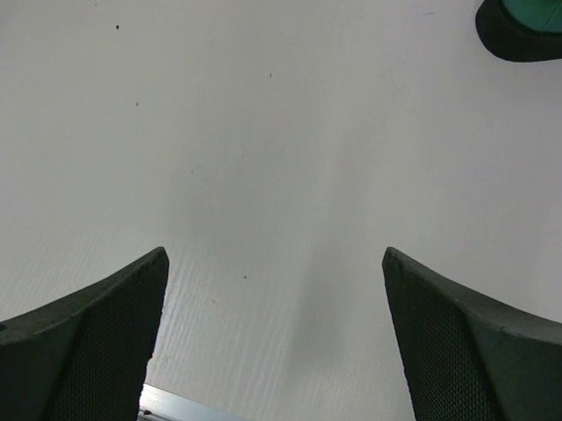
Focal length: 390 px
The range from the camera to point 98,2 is 366 mm.
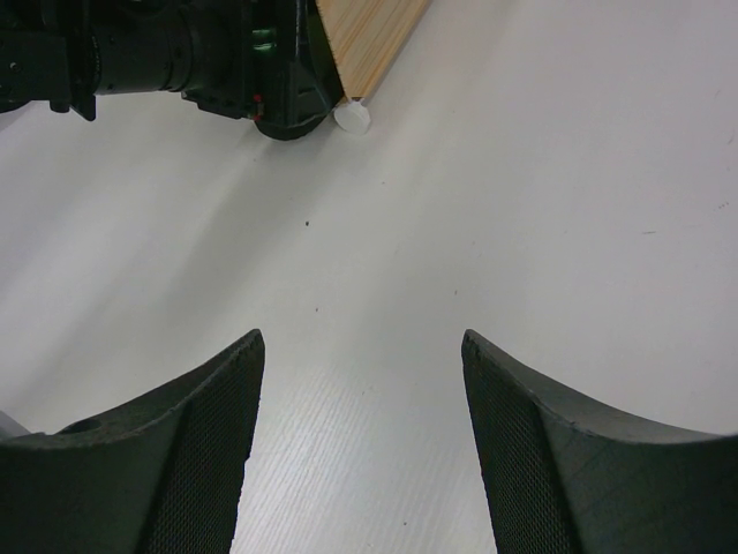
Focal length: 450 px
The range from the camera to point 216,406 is 101 mm.
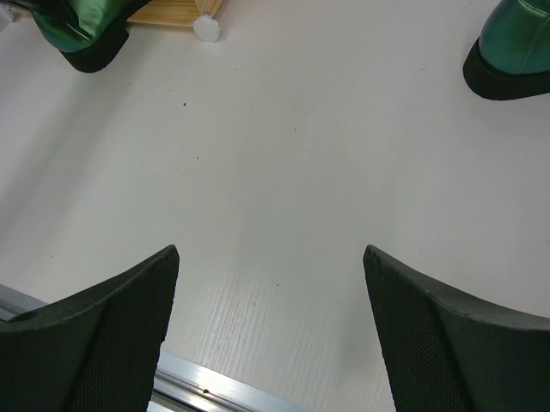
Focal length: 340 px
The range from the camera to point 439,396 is 82 mm.
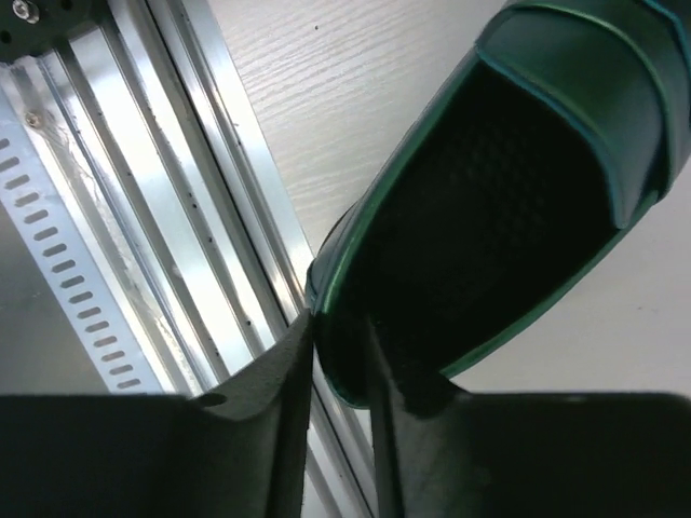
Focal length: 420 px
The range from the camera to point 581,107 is 114 mm.
